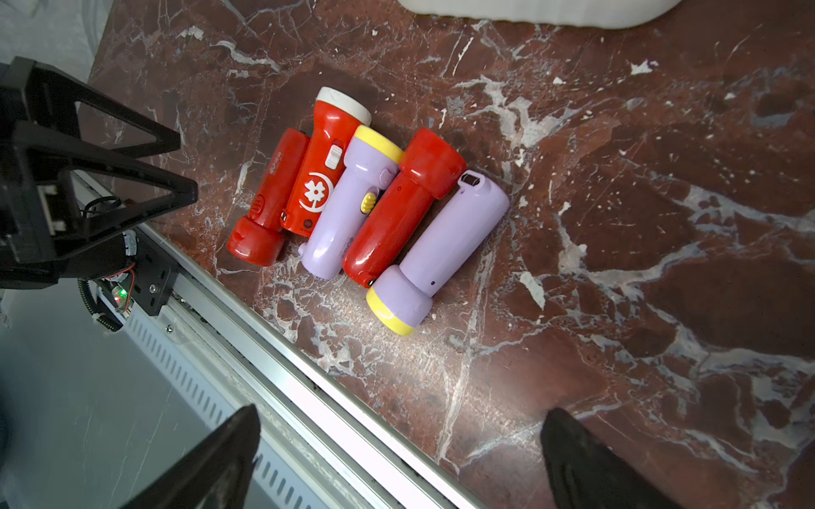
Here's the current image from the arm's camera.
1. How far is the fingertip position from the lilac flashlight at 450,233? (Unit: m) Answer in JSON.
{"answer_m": 0.130}
